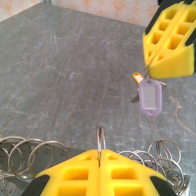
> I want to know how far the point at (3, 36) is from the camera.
0.500 meters.
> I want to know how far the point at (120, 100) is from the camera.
0.352 meters.
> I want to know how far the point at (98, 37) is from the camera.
0.522 meters.
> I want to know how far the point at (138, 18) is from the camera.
0.641 meters.
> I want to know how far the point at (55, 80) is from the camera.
0.383 meters.
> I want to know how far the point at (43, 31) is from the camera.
0.535 meters.
